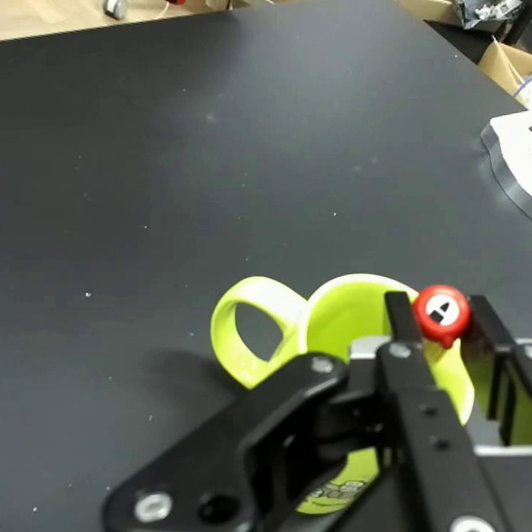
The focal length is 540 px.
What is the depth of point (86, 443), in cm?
25.4
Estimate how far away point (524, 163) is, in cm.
56.6
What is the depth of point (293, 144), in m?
0.454
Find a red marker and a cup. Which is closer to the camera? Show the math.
Red marker: at (442, 309), depth ≈ 15.6 cm
Cup: at (340, 316), depth ≈ 26.9 cm
Compare the depths: 15.6 < 26.9
Answer: red marker
